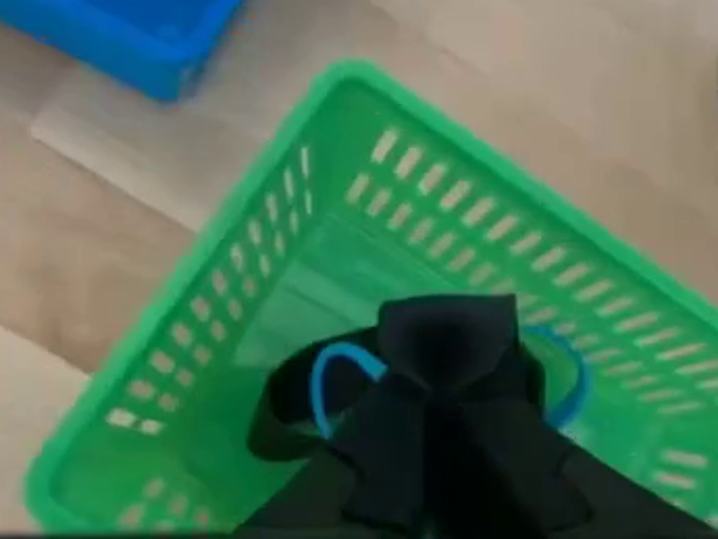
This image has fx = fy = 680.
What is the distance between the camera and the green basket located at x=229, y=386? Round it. 19 centimetres
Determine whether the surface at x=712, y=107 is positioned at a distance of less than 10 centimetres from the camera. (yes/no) no
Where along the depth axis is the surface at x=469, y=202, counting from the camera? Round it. 17 centimetres
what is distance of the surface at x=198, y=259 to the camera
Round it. 13 centimetres
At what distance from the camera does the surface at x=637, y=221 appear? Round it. 22 centimetres
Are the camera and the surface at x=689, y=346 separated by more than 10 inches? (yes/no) no
